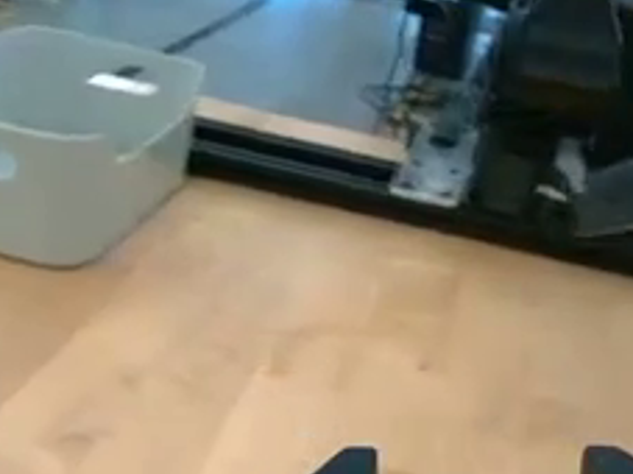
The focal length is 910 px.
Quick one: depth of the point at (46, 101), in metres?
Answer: 0.675
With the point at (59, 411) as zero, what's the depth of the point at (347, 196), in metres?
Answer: 0.262
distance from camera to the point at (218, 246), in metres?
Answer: 0.588
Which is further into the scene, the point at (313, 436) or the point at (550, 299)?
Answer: point at (550, 299)
